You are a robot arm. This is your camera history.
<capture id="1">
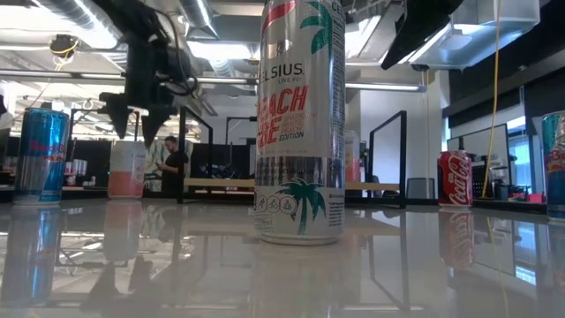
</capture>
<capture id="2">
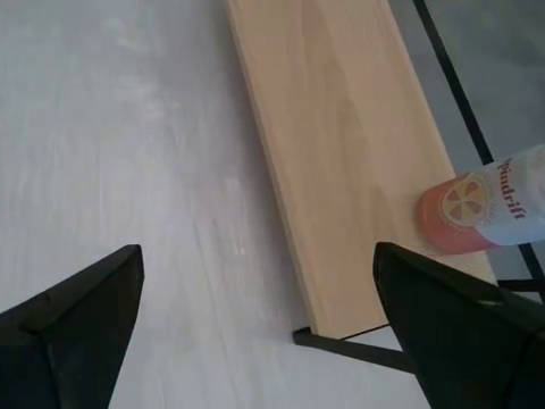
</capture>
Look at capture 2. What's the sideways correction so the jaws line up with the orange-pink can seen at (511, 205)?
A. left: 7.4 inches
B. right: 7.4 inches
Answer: B. right: 7.4 inches
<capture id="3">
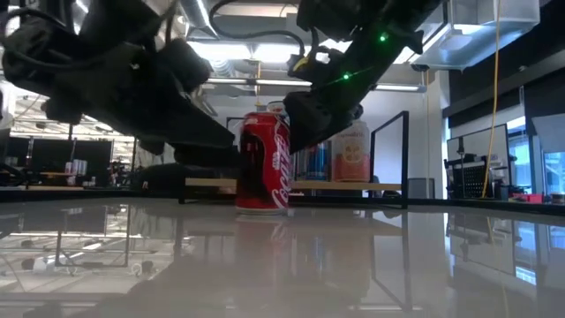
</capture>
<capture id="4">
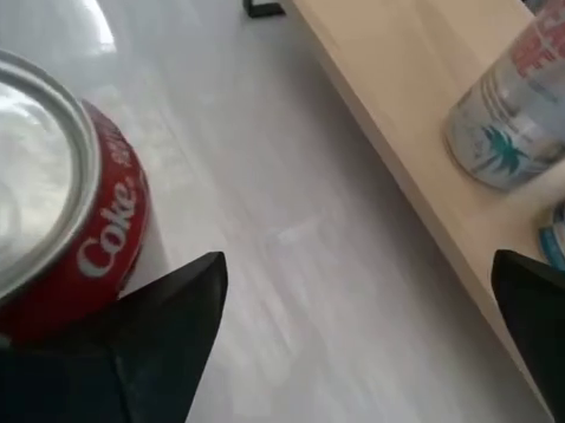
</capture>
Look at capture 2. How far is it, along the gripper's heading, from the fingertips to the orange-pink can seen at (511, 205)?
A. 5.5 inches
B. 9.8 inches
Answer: A. 5.5 inches
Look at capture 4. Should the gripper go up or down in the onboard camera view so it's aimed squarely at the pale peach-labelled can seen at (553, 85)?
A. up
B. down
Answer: A. up
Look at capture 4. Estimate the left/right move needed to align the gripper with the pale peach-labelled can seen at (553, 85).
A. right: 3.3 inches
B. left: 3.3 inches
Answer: A. right: 3.3 inches
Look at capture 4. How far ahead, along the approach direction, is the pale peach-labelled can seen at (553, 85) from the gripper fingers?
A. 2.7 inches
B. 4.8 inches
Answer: A. 2.7 inches
